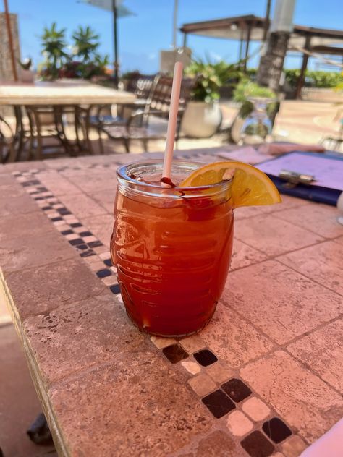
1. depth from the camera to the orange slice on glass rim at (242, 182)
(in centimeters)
The camera is 40.2cm from the orange slice on glass rim at (242, 182).
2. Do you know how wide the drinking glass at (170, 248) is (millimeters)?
I'd estimate 85mm.
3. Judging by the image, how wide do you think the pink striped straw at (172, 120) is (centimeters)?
It's about 0.5cm across.
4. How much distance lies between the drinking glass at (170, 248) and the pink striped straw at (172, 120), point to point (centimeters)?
It's about 8.7cm.
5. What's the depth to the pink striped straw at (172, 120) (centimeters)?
36.2cm, roughly.
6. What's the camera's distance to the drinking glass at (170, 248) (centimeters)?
The drinking glass at (170, 248) sits about 37.1cm away.
